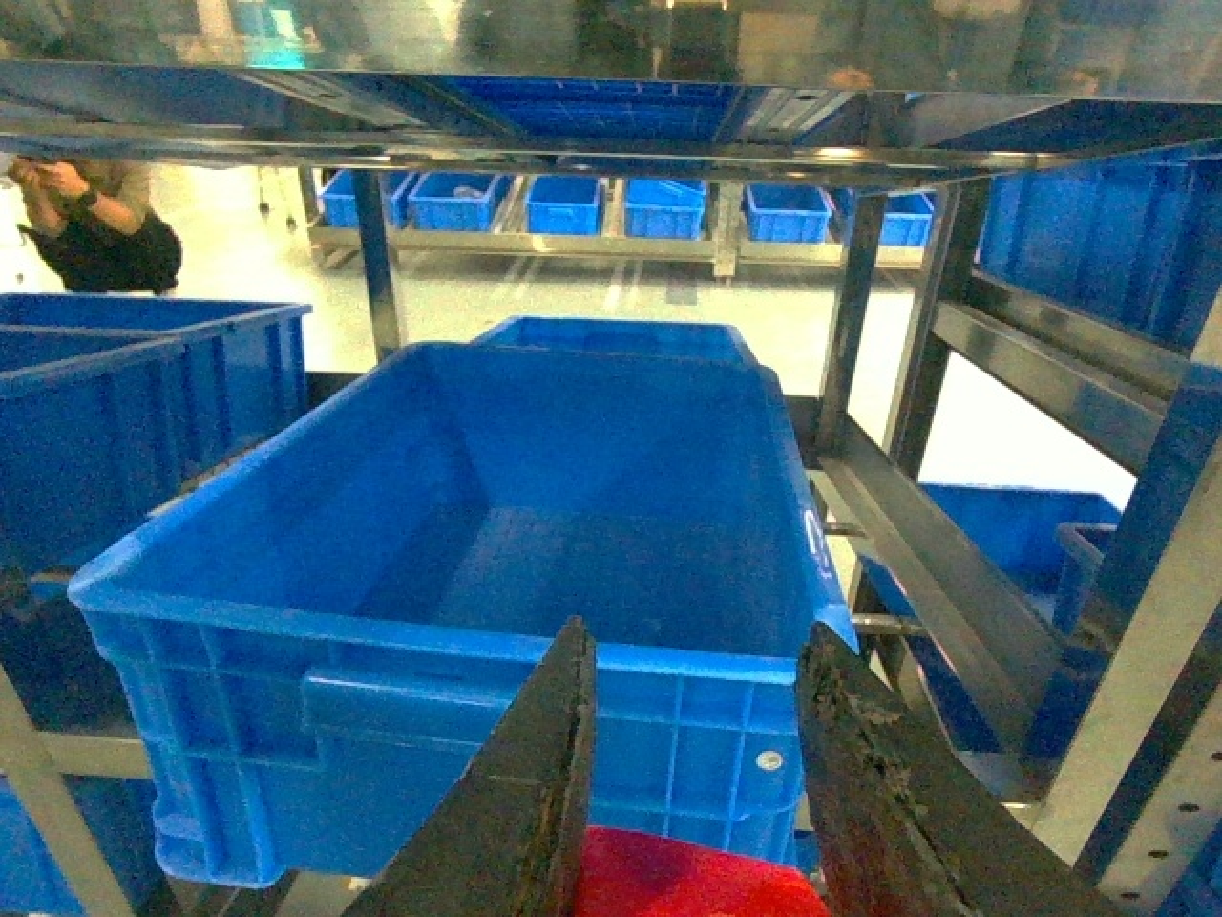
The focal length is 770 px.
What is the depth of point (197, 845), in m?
0.366
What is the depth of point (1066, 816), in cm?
45.6
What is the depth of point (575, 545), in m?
0.694
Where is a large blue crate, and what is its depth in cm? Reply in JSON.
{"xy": [319, 631], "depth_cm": 29.8}
